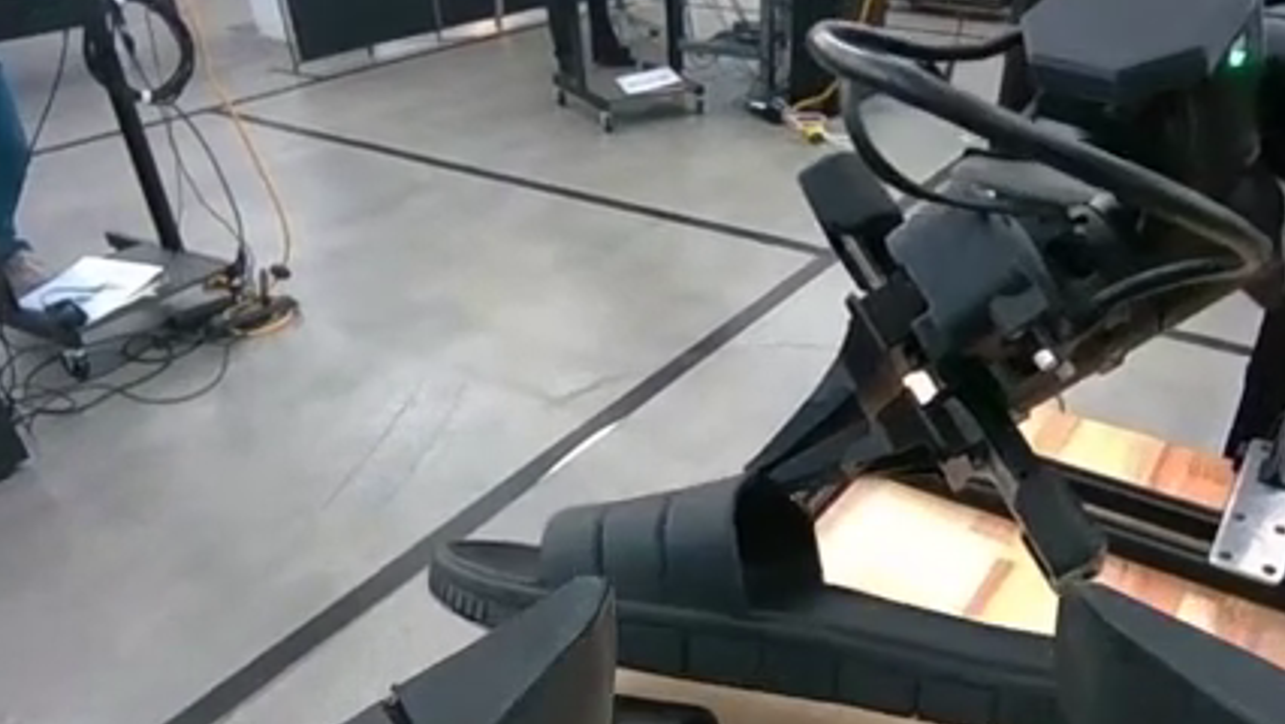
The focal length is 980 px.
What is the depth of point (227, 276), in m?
2.897
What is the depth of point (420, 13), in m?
5.200
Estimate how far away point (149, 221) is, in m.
3.274
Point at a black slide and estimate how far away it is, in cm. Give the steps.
Position in the image: (737, 622)
Opposite edges: (744, 686), (778, 493)
Span in the image = sqrt((778 - 744)**2 + (686 - 493)**2) = 196 px
True span ~ 7.5 cm
Depth = focal length * true span / span in the image = 980 * 7.5 / 196 = 37.5 cm
